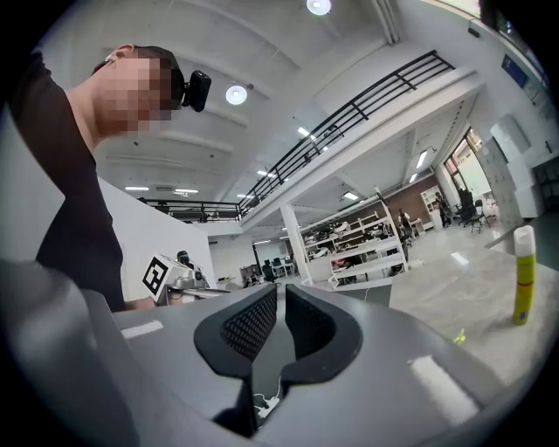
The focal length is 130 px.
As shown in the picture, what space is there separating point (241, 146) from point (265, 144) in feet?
5.132

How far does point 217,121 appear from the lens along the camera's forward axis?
4.191 metres

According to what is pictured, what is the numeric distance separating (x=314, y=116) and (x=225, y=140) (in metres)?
3.899

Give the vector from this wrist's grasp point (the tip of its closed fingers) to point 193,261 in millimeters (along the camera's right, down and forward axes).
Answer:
(-1744, 788, 2143)

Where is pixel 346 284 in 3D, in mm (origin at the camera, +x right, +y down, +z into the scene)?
(1680, 1710, 3044)

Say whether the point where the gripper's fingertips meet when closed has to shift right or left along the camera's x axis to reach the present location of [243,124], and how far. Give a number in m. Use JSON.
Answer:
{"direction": "left", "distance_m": 1.594}

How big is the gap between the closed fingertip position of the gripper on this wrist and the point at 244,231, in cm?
520.1

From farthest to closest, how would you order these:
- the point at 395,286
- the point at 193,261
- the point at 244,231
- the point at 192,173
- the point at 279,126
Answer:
1. the point at 192,173
2. the point at 244,231
3. the point at 279,126
4. the point at 193,261
5. the point at 395,286

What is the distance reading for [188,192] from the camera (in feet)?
22.910

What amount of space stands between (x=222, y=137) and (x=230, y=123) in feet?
2.462

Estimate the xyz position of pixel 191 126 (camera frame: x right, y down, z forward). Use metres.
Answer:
(-3.523, -3.624, 3.894)

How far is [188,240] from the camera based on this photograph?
7.712 ft

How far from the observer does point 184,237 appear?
231.9 centimetres

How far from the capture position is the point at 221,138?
16.152 feet

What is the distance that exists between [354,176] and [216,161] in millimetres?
6182

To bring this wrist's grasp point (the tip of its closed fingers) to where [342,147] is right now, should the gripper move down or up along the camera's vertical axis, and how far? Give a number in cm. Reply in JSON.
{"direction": "up", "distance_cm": 143.5}

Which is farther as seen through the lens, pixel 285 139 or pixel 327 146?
pixel 285 139

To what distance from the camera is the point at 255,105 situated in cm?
403.7

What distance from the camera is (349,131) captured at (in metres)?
2.358

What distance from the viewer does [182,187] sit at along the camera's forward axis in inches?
259.93

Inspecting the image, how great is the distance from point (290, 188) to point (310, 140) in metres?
1.331

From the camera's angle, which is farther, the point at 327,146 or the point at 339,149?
the point at 327,146

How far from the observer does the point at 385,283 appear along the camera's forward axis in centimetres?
205.9

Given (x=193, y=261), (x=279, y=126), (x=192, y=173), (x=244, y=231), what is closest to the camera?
(x=193, y=261)

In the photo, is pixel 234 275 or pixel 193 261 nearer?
pixel 193 261

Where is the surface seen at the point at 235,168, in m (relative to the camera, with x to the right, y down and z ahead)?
(-2.235, -2.398, 5.883)

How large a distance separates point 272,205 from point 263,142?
2596 millimetres
